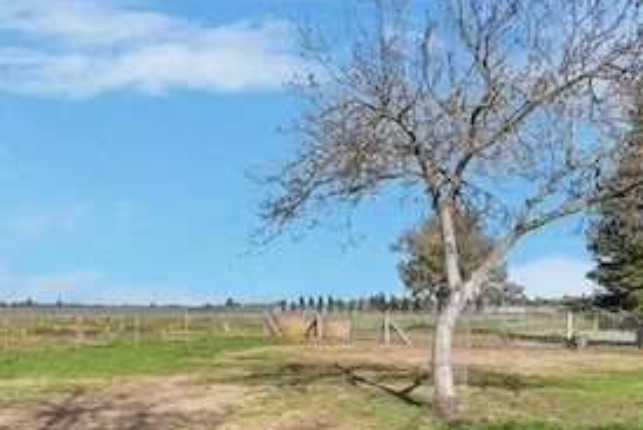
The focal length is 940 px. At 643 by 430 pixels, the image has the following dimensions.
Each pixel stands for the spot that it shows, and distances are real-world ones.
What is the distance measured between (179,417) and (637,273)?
38502 millimetres

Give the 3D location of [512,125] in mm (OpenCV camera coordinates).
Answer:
(2443, -1111, 12286)

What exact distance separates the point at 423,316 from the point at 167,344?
21.0 meters

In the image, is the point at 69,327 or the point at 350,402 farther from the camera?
the point at 69,327

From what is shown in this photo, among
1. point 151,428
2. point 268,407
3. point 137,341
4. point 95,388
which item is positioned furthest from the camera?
point 137,341

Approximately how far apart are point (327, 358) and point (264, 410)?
12.8m

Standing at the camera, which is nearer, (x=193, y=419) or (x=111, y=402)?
(x=193, y=419)

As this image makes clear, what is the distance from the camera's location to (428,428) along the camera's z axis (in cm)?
1086

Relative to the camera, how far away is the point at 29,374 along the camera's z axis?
19.8 metres

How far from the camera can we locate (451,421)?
37.4ft

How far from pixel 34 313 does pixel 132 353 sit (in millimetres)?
52677

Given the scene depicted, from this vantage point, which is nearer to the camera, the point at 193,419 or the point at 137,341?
the point at 193,419

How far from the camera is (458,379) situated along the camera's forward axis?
17.9m

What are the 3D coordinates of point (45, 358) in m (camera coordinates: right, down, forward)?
(-7.46, 3.88, 24.93)

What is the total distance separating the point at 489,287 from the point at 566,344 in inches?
1554

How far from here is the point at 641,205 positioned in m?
13.0

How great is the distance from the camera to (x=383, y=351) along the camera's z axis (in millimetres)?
31218

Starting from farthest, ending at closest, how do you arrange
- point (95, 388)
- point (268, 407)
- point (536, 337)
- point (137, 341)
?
point (536, 337)
point (137, 341)
point (95, 388)
point (268, 407)

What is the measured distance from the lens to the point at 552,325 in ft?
163

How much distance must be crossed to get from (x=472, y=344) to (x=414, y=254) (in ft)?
90.7

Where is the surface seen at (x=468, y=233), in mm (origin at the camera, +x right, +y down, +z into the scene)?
(2637, 368, 17043)

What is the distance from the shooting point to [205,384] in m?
17.1

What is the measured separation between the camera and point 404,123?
488 inches
